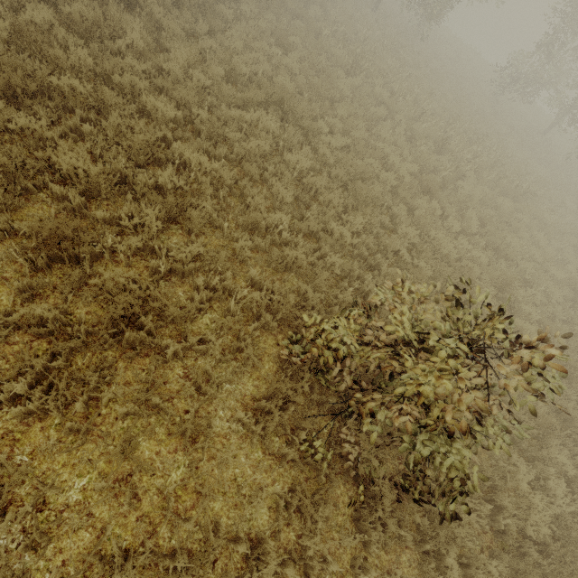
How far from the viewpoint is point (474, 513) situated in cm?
426

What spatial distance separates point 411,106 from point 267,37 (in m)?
6.24

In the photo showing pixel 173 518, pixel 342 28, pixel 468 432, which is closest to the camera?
pixel 468 432

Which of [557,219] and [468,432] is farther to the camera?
[557,219]

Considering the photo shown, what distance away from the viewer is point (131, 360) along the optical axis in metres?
3.73

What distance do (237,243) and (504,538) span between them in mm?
6307

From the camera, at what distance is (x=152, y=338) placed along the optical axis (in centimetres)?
390

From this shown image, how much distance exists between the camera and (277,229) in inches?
222

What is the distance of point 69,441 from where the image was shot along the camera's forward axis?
3.13m

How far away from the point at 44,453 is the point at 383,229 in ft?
24.7

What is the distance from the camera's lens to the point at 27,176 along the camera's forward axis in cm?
413

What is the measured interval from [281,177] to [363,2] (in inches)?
896

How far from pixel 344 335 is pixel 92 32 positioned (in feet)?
26.5

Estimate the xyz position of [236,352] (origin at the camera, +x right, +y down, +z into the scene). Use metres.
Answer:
(-0.79, 0.96, 4.35)

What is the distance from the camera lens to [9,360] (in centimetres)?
328

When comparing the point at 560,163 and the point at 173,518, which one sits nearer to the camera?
the point at 173,518

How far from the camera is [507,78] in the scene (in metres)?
18.1

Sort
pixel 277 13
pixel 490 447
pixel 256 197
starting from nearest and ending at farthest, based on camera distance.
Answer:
pixel 490 447 → pixel 256 197 → pixel 277 13

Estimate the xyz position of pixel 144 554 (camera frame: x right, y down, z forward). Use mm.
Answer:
(-1444, 2640, 2879)

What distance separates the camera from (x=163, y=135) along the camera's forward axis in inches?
227

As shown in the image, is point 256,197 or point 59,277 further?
point 256,197

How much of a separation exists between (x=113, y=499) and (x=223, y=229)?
4.06m

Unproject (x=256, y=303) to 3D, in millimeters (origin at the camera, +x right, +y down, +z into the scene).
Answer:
(-511, 231, 4484)
